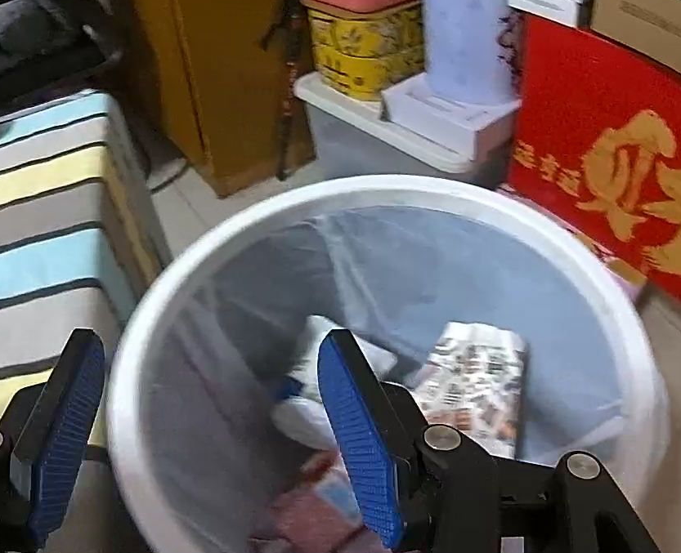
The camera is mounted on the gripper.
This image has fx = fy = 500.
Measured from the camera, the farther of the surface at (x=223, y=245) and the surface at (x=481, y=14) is the surface at (x=481, y=14).
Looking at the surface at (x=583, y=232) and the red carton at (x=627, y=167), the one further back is the surface at (x=583, y=232).
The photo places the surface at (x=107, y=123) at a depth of 37 cm.
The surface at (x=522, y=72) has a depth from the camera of 69 cm.
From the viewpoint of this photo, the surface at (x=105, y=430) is 19 cm away.
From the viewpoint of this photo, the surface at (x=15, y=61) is 71 cm away.
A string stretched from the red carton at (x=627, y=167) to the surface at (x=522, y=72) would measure 21 cm.
